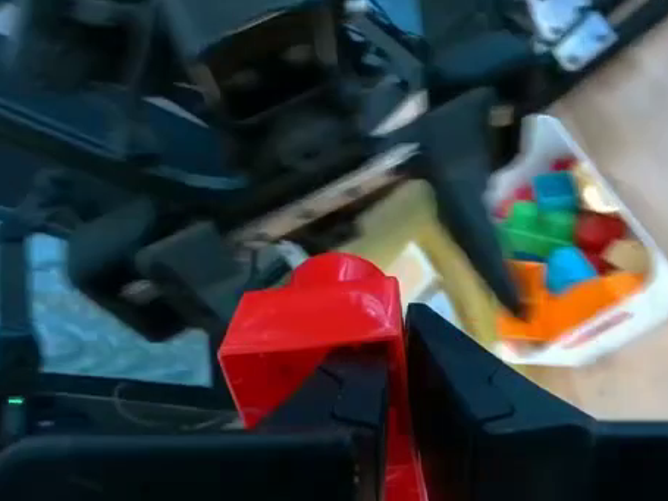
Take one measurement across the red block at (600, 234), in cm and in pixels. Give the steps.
Actual span ≈ 3.2 cm
Opposite edges: (598, 255), (603, 215)
Span in pixels = √((603 - 598)² + (255 - 215)²) = 40 px
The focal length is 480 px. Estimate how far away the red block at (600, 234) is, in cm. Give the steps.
Depth = focal length × actual span / span in pixels = 480 × 3.2 / 40 = 38.4 cm
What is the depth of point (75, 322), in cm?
216.2
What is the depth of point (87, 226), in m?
0.17
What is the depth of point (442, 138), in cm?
17.1
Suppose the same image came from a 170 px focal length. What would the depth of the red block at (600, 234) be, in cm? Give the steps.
Depth = focal length × actual span / span in pixels = 170 × 3.2 / 40 = 13.6 cm
